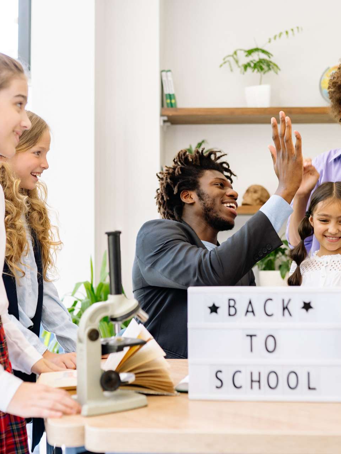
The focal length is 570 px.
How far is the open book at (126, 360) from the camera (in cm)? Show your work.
Endpoints: (37, 379), (174, 384)
Actual span ≈ 26.0 cm
Span in the image = √((174 - 37)² + (384 - 379)²) = 137 px
Depth = focal length · actual span / span in the image = 570 · 26.0 / 137 = 108.2 cm
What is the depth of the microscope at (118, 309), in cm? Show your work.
Endpoints: (111, 231), (111, 413)
Actual span ≈ 31.8 cm
Span in the image = 413 - 231 = 182 px
Depth = focal length · actual span / span in the image = 570 · 31.8 / 182 = 99.6 cm
